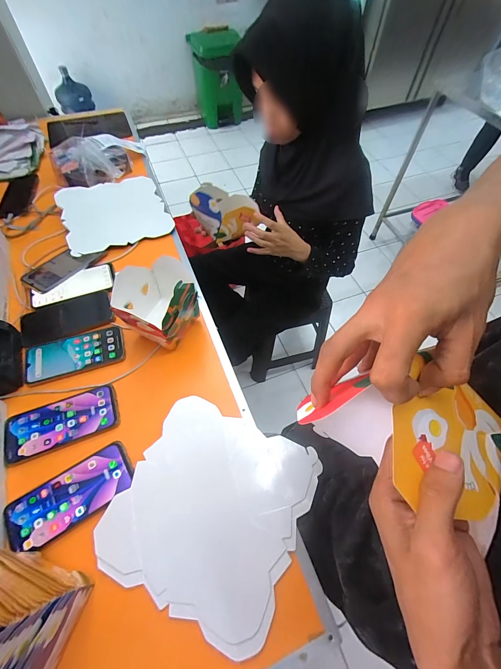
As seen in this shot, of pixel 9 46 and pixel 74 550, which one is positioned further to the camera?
pixel 9 46

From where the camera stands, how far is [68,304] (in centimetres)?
60.4

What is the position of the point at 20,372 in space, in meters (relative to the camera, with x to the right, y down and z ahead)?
(-0.406, 0.067, 0.519)

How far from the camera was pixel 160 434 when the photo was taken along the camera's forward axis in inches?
18.56

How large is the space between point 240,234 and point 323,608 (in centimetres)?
72.6

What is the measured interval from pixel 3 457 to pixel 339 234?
2.673 feet

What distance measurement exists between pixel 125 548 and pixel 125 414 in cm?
18.8

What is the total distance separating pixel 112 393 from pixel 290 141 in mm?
663

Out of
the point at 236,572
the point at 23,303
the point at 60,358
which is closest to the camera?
the point at 236,572

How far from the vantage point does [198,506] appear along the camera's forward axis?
1.409ft

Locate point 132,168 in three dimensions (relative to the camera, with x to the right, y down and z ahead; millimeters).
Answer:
(-356, -501, 885)

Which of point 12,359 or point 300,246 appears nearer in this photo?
point 12,359

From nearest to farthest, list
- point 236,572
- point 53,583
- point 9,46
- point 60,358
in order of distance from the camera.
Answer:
point 53,583 < point 236,572 < point 60,358 < point 9,46

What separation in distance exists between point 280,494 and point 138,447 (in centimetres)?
23.0

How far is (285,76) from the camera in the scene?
55.9cm

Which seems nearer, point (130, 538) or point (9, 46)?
point (130, 538)

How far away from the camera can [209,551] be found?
0.404 metres

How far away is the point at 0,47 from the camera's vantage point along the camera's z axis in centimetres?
86.8

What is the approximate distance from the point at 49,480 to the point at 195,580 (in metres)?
0.254

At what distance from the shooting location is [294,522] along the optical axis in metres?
0.415

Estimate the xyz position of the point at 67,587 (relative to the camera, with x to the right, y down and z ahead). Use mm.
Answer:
(-196, 271, 316)

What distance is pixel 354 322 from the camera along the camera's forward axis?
0.634 feet

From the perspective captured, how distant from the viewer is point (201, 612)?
0.365 meters
